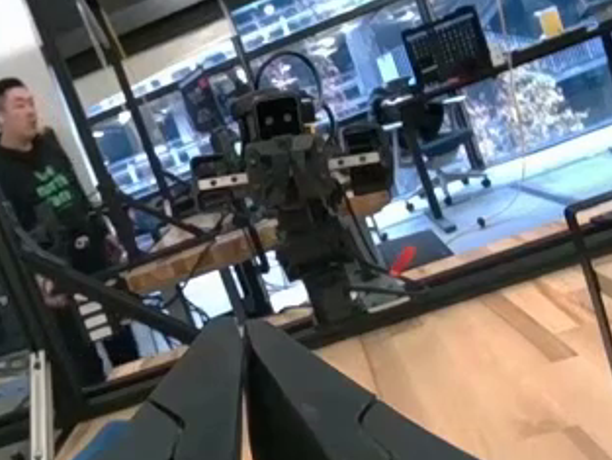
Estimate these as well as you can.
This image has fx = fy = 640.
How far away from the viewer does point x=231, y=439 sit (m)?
0.065m
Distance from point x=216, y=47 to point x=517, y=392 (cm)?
444.2cm
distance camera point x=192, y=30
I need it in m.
4.638m
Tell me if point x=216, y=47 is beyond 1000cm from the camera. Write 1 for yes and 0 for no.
0
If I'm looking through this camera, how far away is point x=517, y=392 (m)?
0.545m
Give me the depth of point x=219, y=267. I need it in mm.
1796mm
